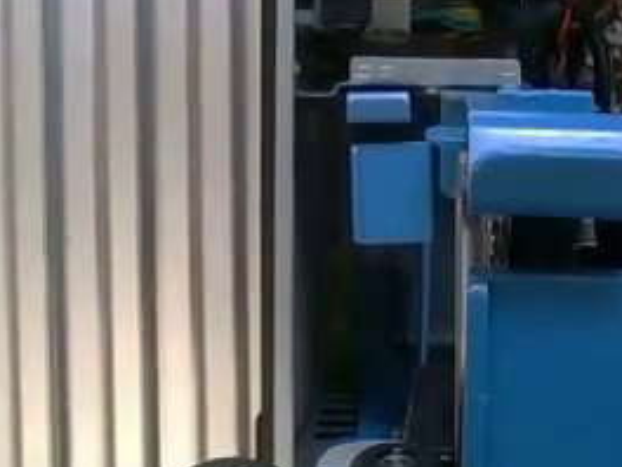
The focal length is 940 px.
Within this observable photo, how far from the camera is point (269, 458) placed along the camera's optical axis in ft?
0.809

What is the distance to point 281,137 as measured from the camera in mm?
230

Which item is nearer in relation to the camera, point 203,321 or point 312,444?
point 312,444

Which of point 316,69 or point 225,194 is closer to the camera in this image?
point 316,69

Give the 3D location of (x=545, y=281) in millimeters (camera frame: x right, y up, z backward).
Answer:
(24, -5, -94)

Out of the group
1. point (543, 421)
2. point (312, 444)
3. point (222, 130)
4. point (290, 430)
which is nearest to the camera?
point (543, 421)

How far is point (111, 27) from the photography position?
0.388 meters

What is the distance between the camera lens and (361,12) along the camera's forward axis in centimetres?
25.4

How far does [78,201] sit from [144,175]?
29 mm

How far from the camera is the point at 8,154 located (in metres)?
0.397

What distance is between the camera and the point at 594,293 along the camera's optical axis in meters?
0.094

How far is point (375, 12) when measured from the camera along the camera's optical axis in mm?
283

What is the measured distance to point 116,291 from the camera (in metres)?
0.403

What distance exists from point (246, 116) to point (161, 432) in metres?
0.136

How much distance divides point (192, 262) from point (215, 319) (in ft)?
0.083

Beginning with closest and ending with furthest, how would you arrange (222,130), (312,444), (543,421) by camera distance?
(543,421) → (312,444) → (222,130)

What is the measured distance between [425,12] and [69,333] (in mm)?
206

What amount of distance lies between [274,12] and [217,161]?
6.84 inches

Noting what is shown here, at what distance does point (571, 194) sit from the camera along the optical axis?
9.1cm

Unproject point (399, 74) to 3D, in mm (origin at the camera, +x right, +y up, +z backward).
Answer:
(23, 41, -236)

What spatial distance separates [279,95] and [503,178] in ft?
0.464

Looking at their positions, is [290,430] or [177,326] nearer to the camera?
[290,430]

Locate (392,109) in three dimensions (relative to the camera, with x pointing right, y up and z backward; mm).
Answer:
(21, 31, -234)
